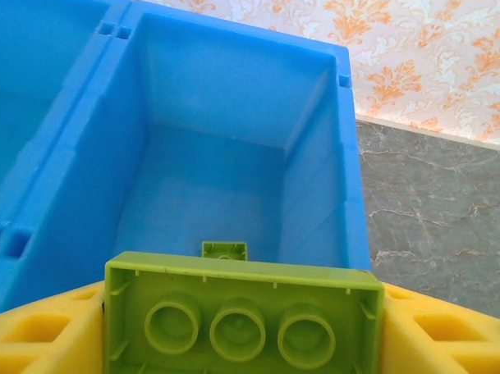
If the gripper picked up the lime brick at (x=242, y=313), would it bring it closer to the camera or farther from the camera to place it at the green brick at (x=224, y=249)? farther
In the image, does the green brick at (x=224, y=249) appear to the left of the gripper? (Y/N) Y
